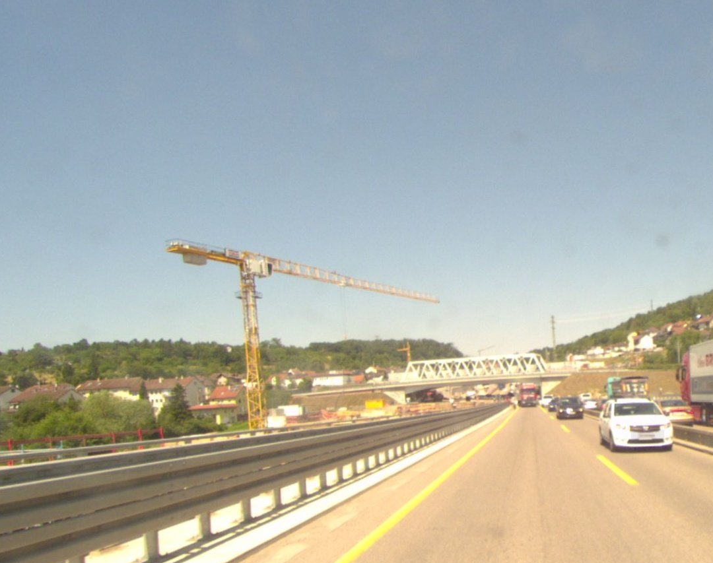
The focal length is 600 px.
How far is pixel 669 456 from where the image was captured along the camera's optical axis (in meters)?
14.0

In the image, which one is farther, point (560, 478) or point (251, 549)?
point (560, 478)

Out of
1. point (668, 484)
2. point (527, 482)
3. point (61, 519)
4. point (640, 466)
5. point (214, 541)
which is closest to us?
point (61, 519)

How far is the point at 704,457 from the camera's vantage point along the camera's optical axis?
42.9 ft

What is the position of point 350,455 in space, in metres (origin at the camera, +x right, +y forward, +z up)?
(-0.08, 11.84, -3.36)

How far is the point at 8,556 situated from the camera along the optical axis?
4570 millimetres

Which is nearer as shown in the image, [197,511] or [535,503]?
[197,511]

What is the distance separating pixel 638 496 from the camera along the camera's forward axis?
28.4 ft

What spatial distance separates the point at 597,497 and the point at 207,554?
19.0 feet

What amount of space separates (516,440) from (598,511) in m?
15.6

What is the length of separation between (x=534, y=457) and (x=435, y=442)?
741 centimetres

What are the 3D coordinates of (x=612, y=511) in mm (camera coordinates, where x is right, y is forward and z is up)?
(3617, 7679, -3218)

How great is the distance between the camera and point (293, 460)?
954cm

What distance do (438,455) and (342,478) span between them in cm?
586

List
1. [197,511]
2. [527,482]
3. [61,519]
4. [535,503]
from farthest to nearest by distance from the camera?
[527,482] → [535,503] → [197,511] → [61,519]

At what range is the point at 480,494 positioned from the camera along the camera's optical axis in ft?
33.4

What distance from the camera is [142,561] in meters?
6.82

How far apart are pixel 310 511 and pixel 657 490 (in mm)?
5797

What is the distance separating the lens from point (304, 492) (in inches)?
398

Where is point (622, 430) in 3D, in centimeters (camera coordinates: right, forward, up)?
(766, 1586, -411)

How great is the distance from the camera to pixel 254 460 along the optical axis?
8089 millimetres

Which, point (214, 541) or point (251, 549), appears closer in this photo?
point (251, 549)

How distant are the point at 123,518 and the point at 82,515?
40 cm
